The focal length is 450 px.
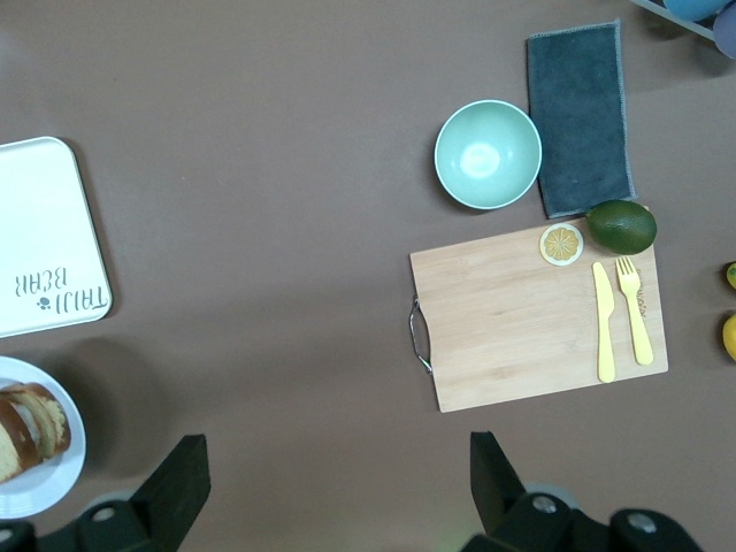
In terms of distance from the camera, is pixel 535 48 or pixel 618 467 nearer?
pixel 535 48

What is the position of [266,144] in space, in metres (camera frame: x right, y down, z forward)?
(-0.143, -0.183, 0.610)

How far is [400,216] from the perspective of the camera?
61.7 cm

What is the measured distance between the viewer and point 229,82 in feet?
1.967

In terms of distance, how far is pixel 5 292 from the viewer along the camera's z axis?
2.126ft

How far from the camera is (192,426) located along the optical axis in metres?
0.669

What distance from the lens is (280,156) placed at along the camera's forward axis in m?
0.611

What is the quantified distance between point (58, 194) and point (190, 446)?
646mm

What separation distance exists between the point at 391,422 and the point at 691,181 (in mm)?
535

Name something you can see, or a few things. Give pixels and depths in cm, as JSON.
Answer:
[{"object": "plate", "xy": [46, 489], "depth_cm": 59.4}, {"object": "cutting board", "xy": [535, 316], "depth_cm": 62.0}]

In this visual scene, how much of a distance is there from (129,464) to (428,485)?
46.1cm

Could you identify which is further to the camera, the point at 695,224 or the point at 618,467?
the point at 618,467

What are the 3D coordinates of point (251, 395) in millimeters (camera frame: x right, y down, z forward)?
(-177, 174, 659)

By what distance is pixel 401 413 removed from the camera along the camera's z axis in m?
0.654

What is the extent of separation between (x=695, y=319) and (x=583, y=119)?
32.4 centimetres

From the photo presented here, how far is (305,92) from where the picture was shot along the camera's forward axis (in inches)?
23.56

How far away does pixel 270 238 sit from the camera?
0.627 metres

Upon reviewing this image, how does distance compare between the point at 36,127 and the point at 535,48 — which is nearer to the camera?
the point at 535,48
